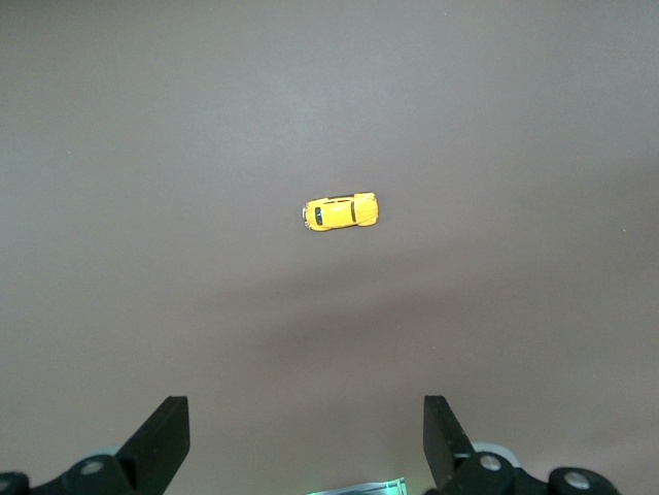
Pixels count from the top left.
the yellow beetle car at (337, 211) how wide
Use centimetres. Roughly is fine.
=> Around 5 centimetres.
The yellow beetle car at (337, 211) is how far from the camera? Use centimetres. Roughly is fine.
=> Around 57 centimetres.
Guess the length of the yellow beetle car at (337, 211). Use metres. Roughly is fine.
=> Around 0.11 metres.
